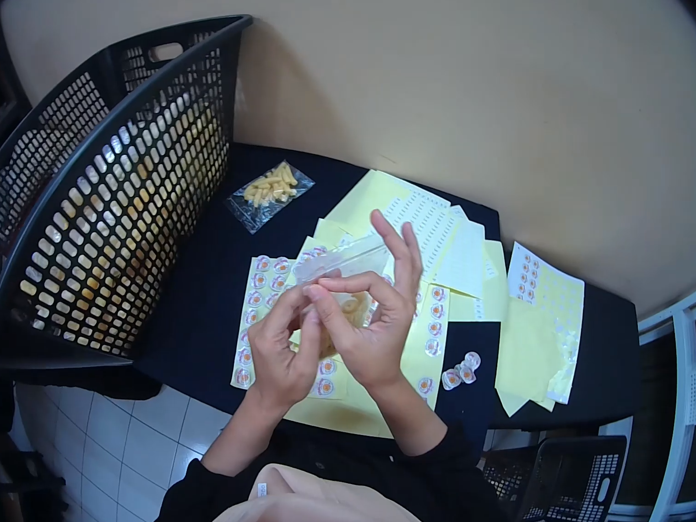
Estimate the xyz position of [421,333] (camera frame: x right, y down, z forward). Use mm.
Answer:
(113, 110, 414)

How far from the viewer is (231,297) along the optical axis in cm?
41.3

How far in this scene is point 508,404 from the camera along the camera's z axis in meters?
0.439

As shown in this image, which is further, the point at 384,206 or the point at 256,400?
the point at 384,206

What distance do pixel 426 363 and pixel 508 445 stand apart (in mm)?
1313

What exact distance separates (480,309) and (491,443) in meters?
1.244

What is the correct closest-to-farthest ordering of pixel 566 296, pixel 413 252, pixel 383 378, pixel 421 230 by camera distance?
pixel 383 378 < pixel 413 252 < pixel 421 230 < pixel 566 296

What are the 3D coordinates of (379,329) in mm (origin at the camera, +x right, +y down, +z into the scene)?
(24, 51, 208)

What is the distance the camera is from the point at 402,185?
55.5cm

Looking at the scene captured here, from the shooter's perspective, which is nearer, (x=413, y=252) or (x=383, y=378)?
(x=383, y=378)

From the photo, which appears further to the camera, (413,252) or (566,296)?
(566,296)

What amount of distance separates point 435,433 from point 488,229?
0.421 meters

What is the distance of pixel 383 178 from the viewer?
1.830 feet

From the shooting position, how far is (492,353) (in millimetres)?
420

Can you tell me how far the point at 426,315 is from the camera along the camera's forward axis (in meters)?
0.428

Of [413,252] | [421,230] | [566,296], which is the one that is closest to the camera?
[413,252]

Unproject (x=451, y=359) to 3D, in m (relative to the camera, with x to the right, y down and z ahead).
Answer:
(0.164, 0.153, 0.405)

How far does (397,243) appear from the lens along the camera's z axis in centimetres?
22.3

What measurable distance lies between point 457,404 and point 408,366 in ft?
0.357

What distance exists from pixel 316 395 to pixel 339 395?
3.3cm

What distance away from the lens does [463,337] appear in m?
0.425

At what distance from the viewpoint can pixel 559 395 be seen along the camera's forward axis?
0.441 meters

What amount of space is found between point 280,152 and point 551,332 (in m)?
0.733
